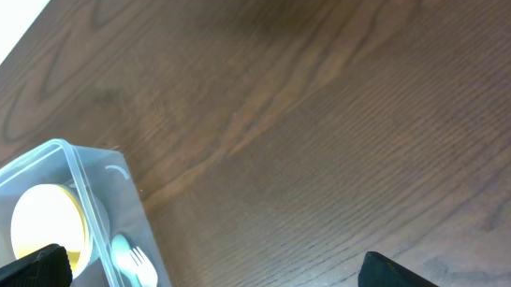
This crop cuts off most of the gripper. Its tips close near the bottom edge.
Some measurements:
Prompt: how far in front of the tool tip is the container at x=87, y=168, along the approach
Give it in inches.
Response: 8.0 in

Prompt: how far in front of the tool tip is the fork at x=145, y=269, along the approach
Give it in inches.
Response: 8.4 in

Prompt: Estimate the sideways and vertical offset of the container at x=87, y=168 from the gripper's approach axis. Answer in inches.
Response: left 5.0 in, then down 2.4 in

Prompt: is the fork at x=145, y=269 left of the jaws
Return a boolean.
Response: true

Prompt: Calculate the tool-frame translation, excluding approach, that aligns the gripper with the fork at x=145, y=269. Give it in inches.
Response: left 3.2 in, then down 8.1 in

